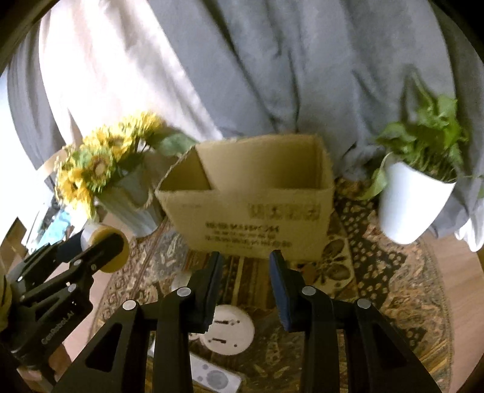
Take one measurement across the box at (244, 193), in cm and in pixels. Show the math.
Physical size ≈ 20.1 cm
Edge pixels: (242, 256), (246, 138)
Apparent size = √((246 − 242)² + (256 − 138)²) = 118 px
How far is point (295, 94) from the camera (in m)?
0.29
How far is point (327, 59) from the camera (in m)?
0.18
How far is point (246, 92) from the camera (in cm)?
27.7
